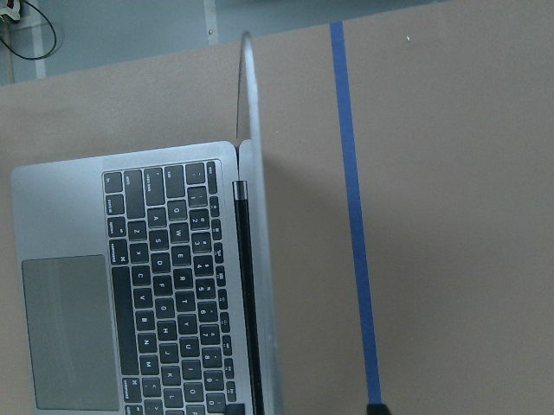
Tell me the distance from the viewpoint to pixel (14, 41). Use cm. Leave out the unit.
114.6
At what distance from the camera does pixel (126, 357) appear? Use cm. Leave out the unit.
35.4
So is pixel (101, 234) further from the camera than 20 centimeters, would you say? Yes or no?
Yes
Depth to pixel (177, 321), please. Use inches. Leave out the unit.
13.5
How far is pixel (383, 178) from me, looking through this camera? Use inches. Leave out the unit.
12.4
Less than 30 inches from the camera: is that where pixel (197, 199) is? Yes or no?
Yes
